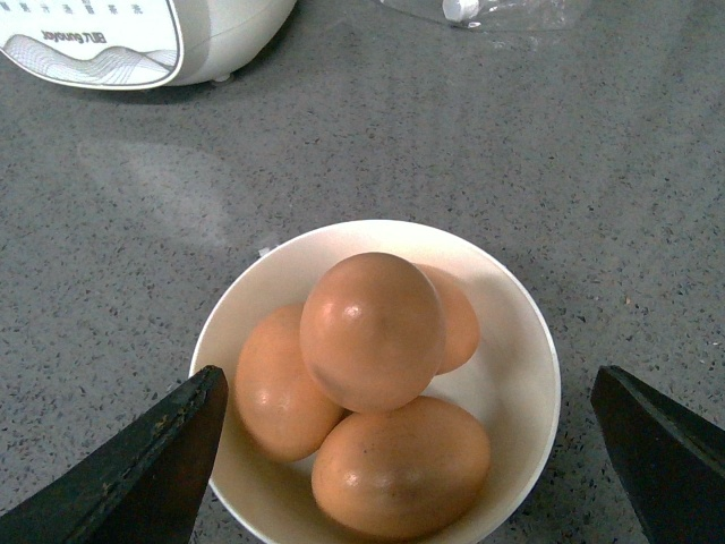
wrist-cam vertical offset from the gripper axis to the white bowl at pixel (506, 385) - 4.2 centimetres down
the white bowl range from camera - 15.8 centimetres
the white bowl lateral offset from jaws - 4.2 centimetres to the right
